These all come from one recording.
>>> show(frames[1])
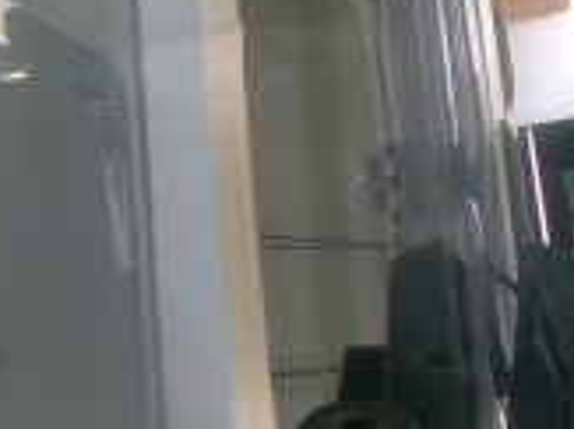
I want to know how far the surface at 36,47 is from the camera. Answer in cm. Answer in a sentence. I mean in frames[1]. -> Measured from the camera, the surface at 36,47 is 27.2cm away.
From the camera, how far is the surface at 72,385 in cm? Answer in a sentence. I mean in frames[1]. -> The photo places the surface at 72,385 at a depth of 25.8cm.
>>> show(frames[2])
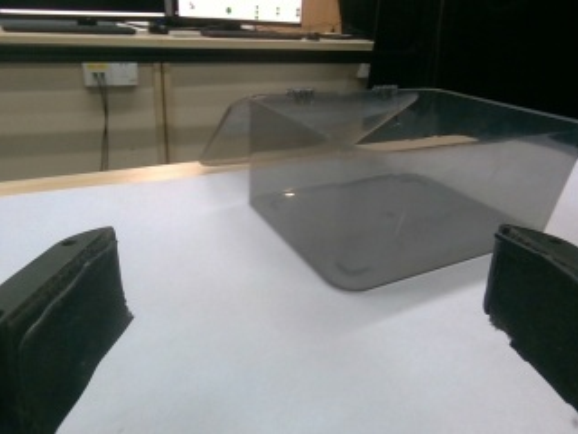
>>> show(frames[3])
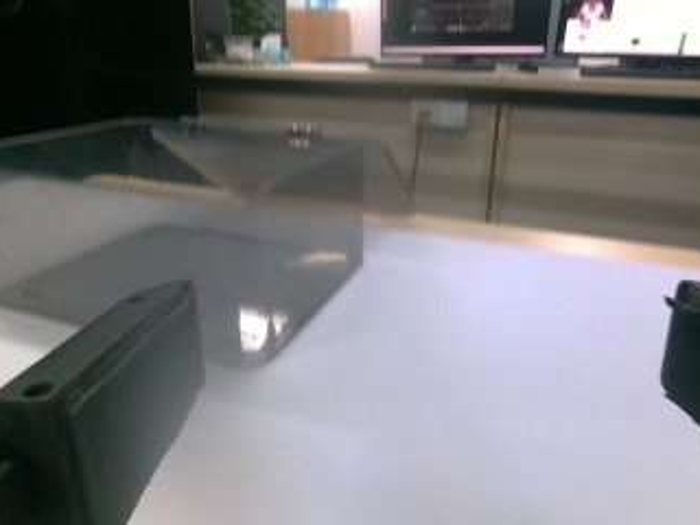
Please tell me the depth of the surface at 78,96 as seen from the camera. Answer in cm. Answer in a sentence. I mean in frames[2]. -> The camera is separated from the surface at 78,96 by 124.8cm.
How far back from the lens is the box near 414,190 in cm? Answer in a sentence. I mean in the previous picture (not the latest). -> The z-distance from the camera to the box near 414,190 is 24.3cm.
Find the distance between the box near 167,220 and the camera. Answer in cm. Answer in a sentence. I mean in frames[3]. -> Looking through the camera, the box near 167,220 is about 23.8cm away.
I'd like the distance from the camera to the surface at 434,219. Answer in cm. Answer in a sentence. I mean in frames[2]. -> The surface at 434,219 appears at a camera distance of 26.7cm.
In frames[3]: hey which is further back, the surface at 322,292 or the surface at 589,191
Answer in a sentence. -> Of the surface at 322,292 and the surface at 589,191, the one sitting further away is the surface at 589,191.
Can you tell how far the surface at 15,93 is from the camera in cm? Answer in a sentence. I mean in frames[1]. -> In camera coordinates, the surface at 15,93 has a depth of 25.8cm.
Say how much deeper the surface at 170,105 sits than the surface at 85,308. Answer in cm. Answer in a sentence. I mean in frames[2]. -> Relative to the surface at 85,308, the surface at 170,105 is further back by 137.2cm.
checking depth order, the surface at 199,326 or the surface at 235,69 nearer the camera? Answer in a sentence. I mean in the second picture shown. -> Comparing the surface at 199,326 and the surface at 235,69, the smaller distance from the camera belongs to the surface at 199,326.
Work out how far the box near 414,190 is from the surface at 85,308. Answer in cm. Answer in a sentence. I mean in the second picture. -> Going straight from the box near 414,190 to the surface at 85,308 covers 20.9cm.
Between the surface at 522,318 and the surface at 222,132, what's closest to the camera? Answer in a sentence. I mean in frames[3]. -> The nearer to the camera, of the surface at 522,318 and the surface at 222,132, is the surface at 522,318.
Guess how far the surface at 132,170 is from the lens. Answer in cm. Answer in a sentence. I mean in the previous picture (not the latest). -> Measured from the camera, the surface at 132,170 is 47.6cm away.
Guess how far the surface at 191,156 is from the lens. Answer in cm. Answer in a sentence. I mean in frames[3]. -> The estimated depth of the surface at 191,156 from the camera is 43.4cm.
